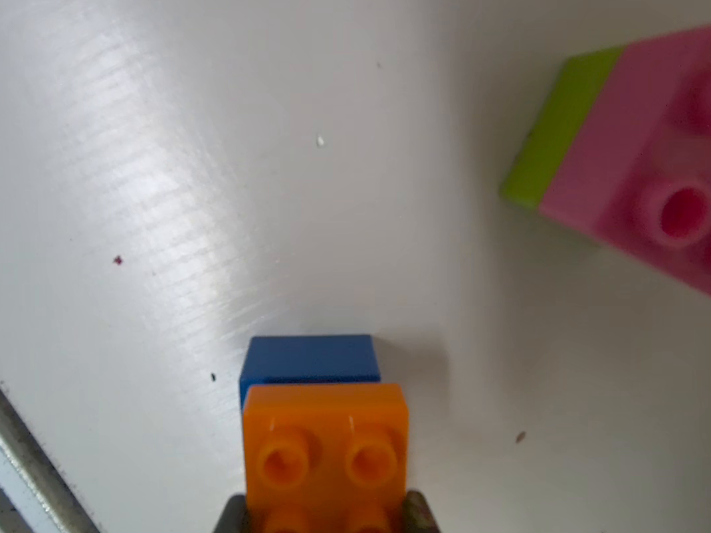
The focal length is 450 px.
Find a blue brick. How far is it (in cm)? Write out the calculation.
Pixel: (309, 355)
Edges: (240, 375), (373, 347)
Apparent size = sqrt((373 - 240)**2 + (375 - 347)**2) = 136 px
Actual size ~ 3.4 cm
Distance = focal length * actual size / apparent size = 450 * 3.4 / 136 = 11.2 cm
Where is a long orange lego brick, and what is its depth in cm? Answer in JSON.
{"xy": [325, 466], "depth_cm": 8.5}
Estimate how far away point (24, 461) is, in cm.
12.6
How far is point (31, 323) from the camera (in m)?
0.115
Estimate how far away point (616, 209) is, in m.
0.076
